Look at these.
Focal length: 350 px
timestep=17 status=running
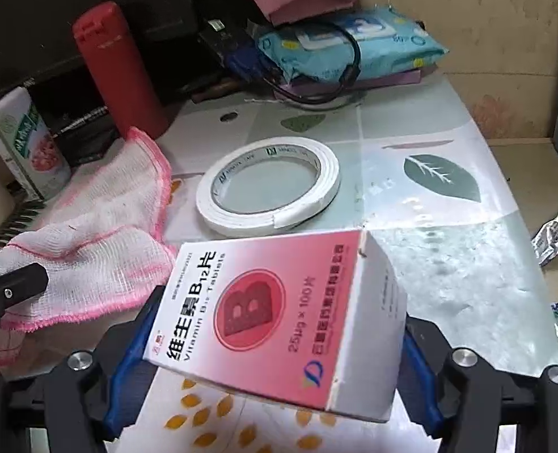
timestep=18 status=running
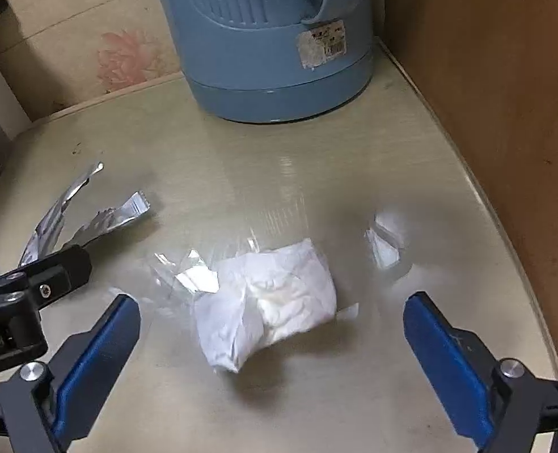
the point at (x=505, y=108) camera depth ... 0.142 metres
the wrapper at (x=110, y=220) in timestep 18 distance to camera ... 0.196 metres
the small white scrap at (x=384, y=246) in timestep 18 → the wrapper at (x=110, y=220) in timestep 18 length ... 0.158 metres
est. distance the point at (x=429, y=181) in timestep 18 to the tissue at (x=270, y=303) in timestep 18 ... 0.117 metres
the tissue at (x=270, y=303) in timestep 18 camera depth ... 0.146 metres
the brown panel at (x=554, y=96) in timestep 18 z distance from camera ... 0.102 metres
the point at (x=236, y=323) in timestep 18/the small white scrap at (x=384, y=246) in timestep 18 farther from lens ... the small white scrap at (x=384, y=246) in timestep 18
